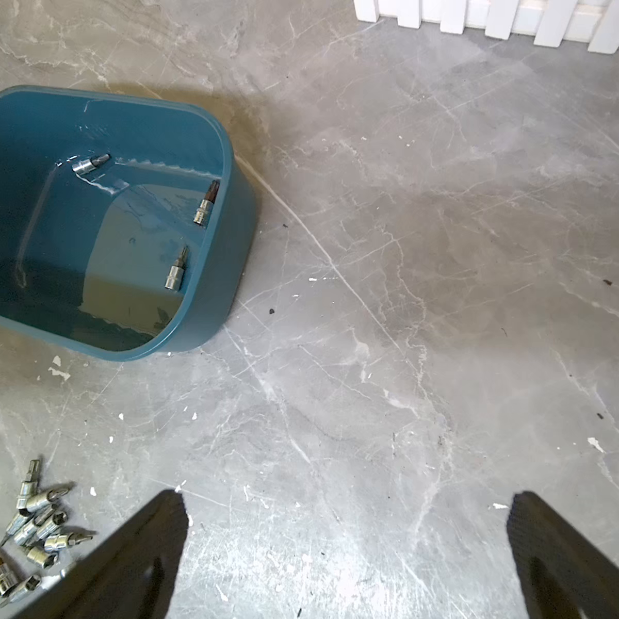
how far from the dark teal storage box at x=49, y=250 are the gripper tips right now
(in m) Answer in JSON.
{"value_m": 0.364}
